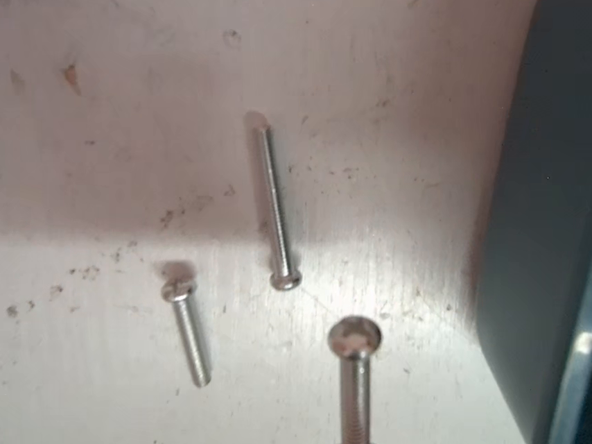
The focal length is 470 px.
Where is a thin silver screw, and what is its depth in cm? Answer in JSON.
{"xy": [179, 288], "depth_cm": 13.1}
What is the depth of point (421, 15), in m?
0.12
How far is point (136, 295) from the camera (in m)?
0.14
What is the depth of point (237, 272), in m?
0.14
